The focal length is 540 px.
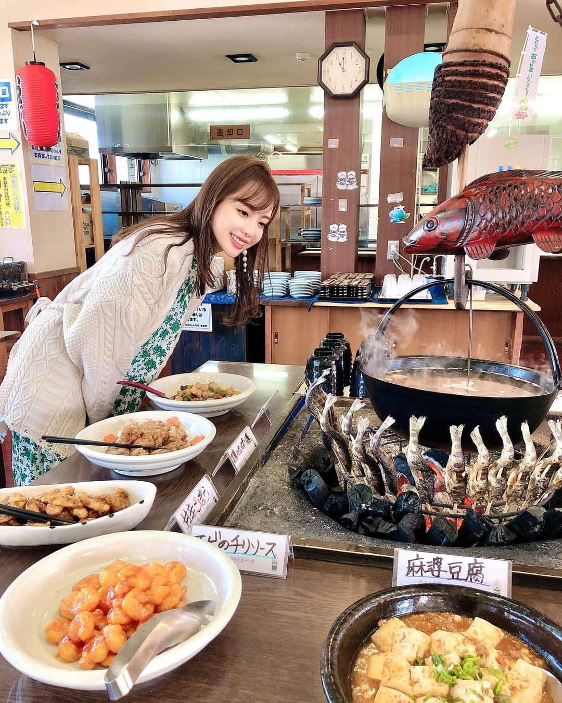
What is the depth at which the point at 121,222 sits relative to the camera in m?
8.70

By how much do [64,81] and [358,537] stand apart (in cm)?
839

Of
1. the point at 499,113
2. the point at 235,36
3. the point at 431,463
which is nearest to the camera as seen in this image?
the point at 431,463

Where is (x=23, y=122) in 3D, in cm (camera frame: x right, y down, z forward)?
(-223, -199, 468)

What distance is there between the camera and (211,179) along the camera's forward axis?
1.75 meters

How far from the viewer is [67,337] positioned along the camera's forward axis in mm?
1604

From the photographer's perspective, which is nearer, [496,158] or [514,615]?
[514,615]

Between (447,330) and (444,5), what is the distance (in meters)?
2.82

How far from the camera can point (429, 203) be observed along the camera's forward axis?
703 centimetres

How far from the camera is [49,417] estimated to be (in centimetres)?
171

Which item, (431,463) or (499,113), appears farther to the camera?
(499,113)

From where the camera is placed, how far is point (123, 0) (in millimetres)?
4633

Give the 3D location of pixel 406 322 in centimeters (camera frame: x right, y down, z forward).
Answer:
(103, -24, 443)

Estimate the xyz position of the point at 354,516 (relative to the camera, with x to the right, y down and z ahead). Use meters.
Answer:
(0.15, 0.34, 1.11)

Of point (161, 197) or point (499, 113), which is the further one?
point (161, 197)

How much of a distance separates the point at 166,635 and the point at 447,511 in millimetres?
680

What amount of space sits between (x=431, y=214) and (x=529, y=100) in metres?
0.68

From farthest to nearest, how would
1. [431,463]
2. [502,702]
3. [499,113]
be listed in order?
[499,113]
[431,463]
[502,702]

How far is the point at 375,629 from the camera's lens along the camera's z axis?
2.59 ft

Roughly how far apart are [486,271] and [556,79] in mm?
4921

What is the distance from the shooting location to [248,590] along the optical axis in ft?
3.00

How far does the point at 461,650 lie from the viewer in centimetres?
73

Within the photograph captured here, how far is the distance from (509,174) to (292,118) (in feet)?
27.2
